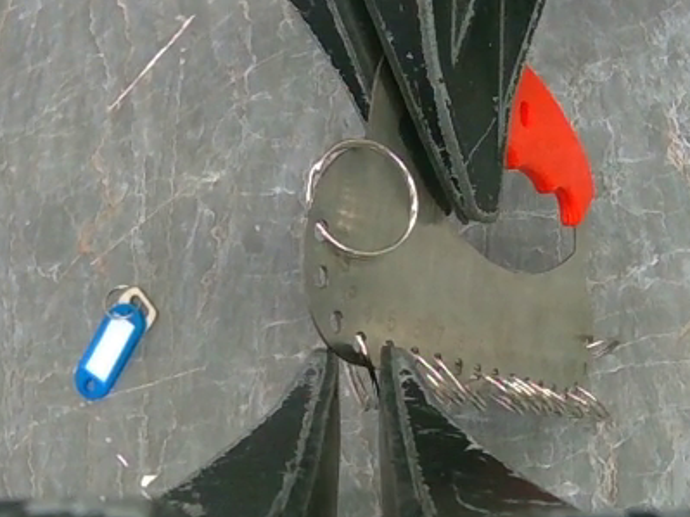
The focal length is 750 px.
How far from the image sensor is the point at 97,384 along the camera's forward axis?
0.35m

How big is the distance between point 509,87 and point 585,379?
0.12 m

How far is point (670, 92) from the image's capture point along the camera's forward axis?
0.931ft

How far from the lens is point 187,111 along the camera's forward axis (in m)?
0.39

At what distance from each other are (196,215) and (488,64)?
22.4 cm

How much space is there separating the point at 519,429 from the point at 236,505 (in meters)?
0.21

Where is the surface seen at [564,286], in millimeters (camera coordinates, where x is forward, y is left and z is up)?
(228, -68, -9)

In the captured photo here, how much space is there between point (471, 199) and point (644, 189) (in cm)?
14.2

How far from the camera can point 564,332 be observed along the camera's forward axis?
0.23 metres

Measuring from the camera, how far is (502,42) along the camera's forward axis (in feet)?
0.56

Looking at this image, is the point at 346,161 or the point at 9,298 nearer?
the point at 346,161

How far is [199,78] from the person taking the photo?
15.38 inches

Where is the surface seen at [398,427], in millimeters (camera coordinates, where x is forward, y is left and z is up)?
(101, -7, -23)

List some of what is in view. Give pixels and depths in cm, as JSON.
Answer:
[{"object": "red strip", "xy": [543, 149], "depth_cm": 20.6}]

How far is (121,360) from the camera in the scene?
1.155 feet

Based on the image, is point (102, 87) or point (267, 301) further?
point (102, 87)

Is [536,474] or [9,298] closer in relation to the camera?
[536,474]

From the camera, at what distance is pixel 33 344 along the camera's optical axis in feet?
1.25
